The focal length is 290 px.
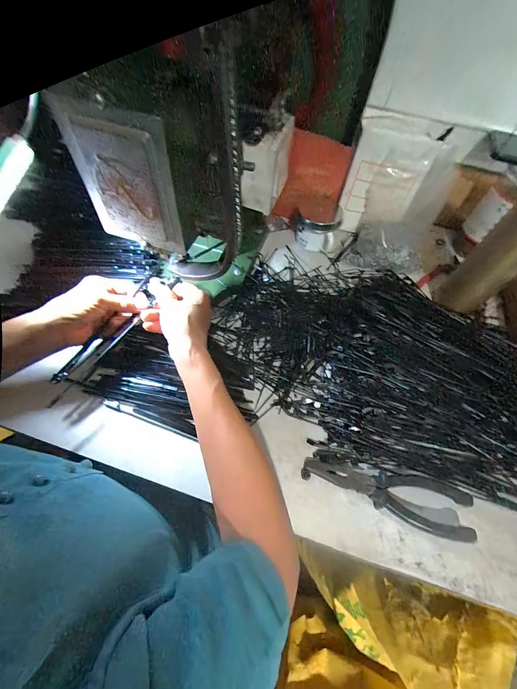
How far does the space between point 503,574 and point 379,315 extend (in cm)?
31.5

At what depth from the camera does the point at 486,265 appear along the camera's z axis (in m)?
0.392

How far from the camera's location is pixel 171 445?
1.127 feet

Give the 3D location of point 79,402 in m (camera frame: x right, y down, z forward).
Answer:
(-0.221, 0.072, 0.359)

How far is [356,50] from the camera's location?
0.996 ft

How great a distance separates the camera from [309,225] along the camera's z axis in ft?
1.589

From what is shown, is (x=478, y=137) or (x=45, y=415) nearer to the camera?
(x=45, y=415)

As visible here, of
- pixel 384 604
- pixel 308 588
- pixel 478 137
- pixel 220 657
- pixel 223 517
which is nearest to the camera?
pixel 220 657

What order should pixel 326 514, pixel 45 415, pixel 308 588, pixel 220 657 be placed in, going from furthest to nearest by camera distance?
pixel 308 588, pixel 45 415, pixel 326 514, pixel 220 657

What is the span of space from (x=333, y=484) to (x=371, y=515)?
0.051 m

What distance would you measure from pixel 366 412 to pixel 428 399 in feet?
0.285

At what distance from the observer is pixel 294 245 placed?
21.32 inches

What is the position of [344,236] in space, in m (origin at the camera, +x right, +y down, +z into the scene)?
(0.163, -0.205, 0.550)

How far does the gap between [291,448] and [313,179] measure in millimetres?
425

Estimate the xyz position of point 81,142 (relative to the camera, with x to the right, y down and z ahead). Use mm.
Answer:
(-133, -153, 219)

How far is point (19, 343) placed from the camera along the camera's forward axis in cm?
31.1

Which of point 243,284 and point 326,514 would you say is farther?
point 243,284

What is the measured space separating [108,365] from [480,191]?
673 millimetres

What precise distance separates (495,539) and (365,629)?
0.242 m

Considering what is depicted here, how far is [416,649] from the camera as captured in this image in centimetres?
34.1

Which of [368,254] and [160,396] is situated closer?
[160,396]

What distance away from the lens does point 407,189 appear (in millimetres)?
471

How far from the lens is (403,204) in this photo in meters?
0.486
